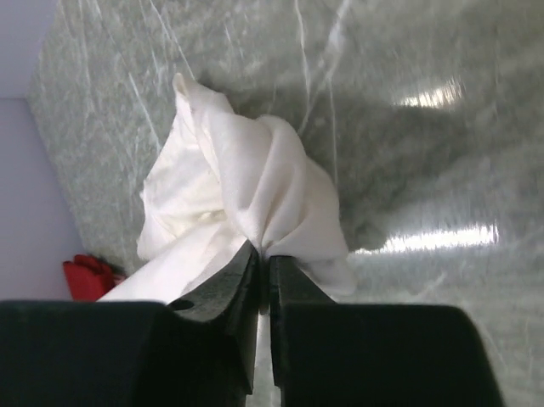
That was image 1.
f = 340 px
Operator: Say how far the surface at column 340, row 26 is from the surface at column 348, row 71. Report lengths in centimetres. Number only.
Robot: 2.9
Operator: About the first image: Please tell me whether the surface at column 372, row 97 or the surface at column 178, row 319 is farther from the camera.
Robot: surface at column 372, row 97
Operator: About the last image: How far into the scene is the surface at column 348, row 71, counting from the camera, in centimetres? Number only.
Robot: 21.9
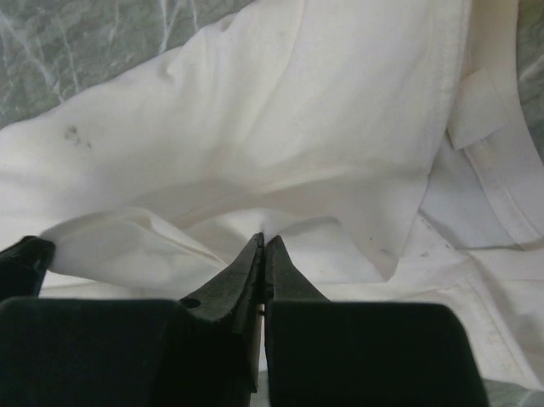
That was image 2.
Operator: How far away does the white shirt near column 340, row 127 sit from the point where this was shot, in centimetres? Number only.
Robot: 16.8
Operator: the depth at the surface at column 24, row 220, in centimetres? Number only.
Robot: 27.9
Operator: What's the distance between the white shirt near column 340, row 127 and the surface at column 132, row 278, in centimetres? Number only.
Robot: 16.7
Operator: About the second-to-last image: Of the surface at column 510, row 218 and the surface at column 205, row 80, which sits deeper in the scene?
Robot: surface at column 205, row 80
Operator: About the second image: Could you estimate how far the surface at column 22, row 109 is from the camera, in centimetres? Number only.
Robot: 24.8
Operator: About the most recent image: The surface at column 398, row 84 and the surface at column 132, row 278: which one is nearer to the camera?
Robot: surface at column 398, row 84
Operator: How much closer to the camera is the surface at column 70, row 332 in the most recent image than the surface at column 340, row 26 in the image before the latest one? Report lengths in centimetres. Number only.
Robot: 18.2
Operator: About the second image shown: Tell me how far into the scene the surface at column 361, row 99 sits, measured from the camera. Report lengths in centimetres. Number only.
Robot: 15.9
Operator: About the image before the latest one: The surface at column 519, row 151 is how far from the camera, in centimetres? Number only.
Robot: 17.0
